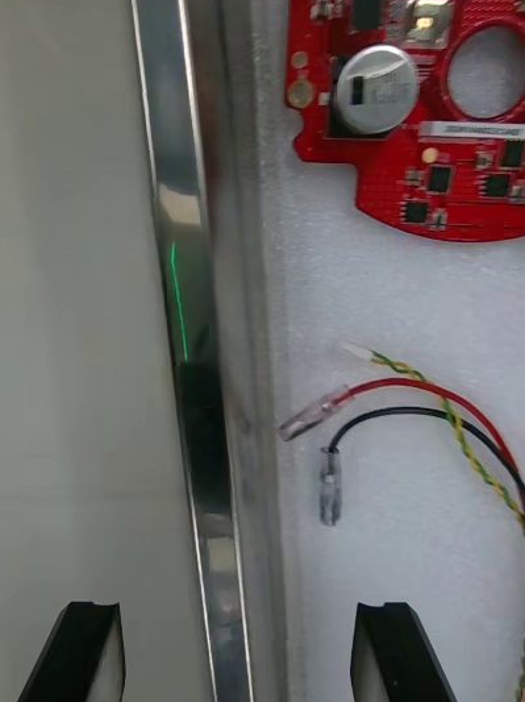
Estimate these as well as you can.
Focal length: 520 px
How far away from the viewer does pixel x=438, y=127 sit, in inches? 4.8 inches.
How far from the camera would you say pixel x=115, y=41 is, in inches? 5.1 inches.
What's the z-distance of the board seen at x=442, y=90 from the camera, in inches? 4.7 inches.
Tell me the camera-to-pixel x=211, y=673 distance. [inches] 5.3 inches.
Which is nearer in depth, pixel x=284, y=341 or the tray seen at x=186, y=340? The tray seen at x=186, y=340.
